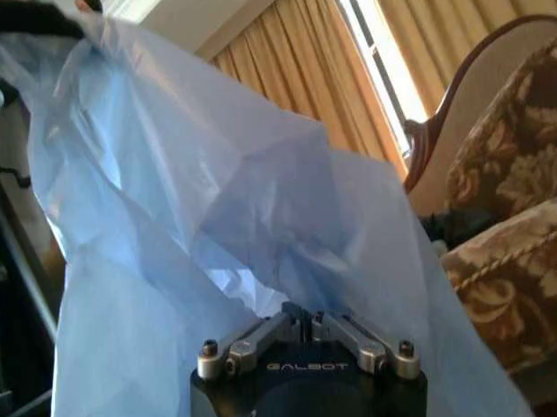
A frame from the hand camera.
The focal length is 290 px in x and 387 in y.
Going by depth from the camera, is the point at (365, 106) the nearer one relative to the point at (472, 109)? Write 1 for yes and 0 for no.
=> 0
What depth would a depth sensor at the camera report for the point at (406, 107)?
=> Approximately 2.28 m.
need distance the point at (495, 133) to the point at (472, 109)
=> Approximately 0.34 m.
